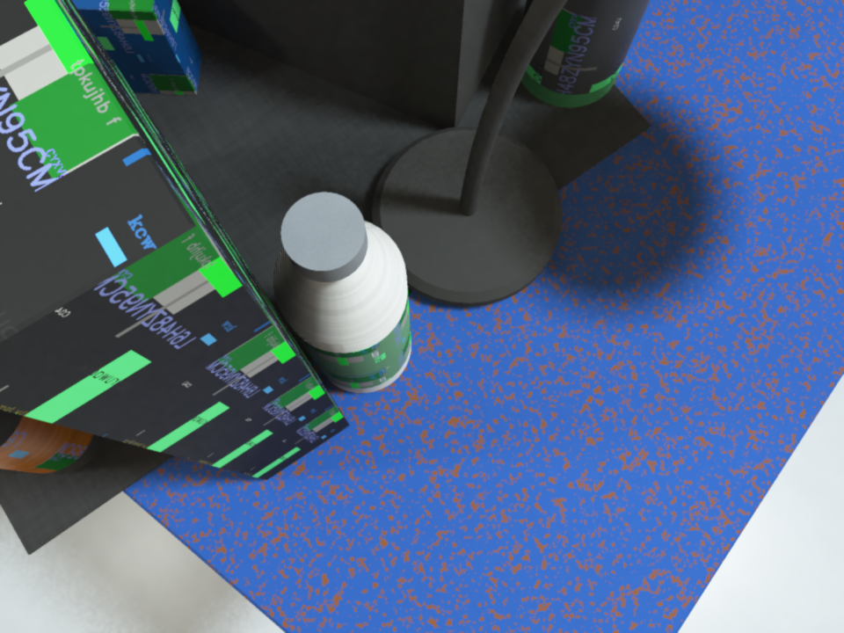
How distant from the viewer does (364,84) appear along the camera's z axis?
46.9 centimetres

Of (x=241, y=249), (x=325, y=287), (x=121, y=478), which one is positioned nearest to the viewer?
(x=325, y=287)

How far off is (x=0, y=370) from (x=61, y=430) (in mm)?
259

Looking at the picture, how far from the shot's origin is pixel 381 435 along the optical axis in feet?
1.404

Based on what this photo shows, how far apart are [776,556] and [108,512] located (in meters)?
1.061

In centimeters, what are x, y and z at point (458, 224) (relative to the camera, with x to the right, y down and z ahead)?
(2.1, -5.4, 44.0)

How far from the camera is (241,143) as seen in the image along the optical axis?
47.4cm

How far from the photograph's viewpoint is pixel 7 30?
0.149m

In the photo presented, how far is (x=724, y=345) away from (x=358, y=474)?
8.89 inches

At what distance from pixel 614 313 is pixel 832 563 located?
98.4 cm

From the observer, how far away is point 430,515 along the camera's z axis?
1.366 ft

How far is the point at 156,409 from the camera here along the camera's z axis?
0.212 m

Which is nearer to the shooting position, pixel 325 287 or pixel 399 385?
pixel 325 287

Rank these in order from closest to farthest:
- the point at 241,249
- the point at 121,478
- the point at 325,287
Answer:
1. the point at 325,287
2. the point at 121,478
3. the point at 241,249

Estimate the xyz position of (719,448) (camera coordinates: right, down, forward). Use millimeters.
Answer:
(168, 75, 425)

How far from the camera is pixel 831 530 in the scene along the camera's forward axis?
1.193 meters

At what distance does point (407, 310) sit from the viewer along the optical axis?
0.352 meters

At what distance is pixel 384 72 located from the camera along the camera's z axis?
0.445 meters

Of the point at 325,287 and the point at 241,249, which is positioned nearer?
the point at 325,287

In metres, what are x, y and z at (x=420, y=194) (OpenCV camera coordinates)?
(-0.001, -0.072, 0.445)

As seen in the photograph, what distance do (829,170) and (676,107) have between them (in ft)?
0.334

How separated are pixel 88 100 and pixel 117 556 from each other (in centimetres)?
119.7
